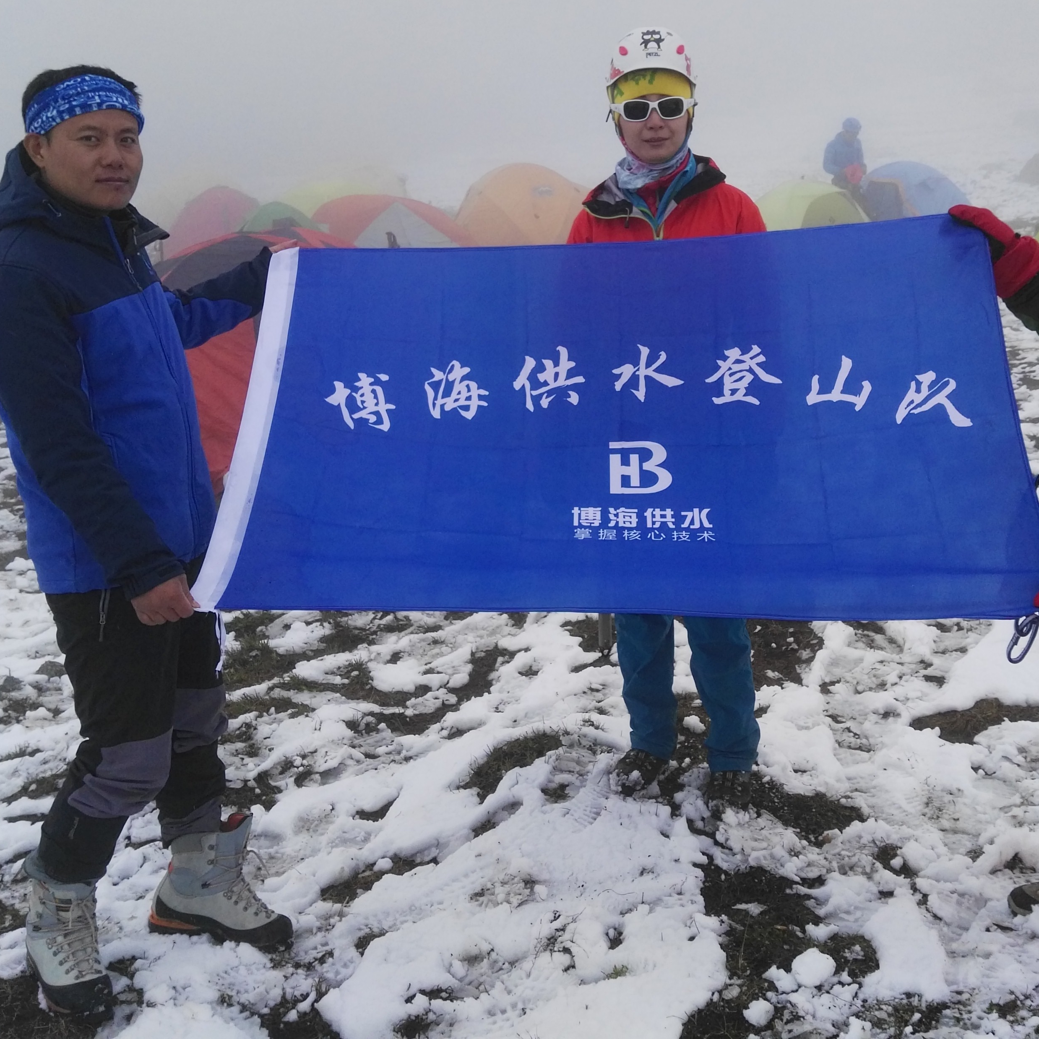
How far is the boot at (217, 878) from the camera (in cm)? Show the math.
Endpoints: (149, 922), (291, 922)
Physical size ≈ 28.4 cm
Size in the image = 291 - 149 = 142 px
Focal length ≈ 1410 px
Distance = focal length · physical size / size in the image = 1410 · 28.4 / 142 = 282.0 cm
